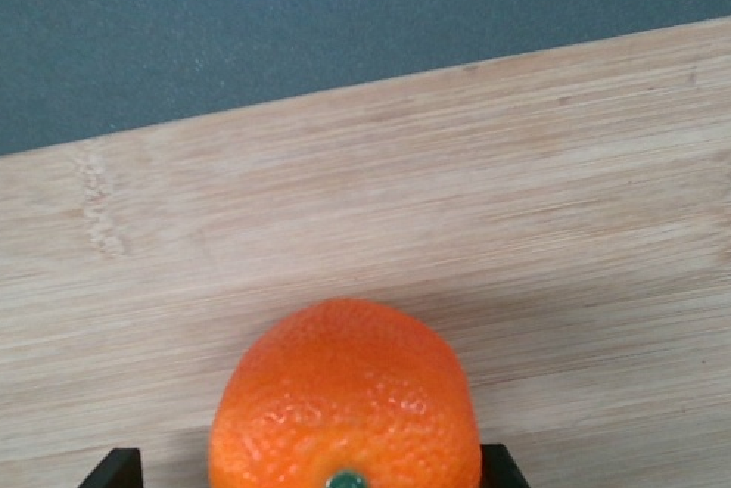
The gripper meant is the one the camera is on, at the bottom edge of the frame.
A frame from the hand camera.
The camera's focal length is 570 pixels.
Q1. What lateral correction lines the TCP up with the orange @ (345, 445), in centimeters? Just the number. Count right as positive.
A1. 1.0

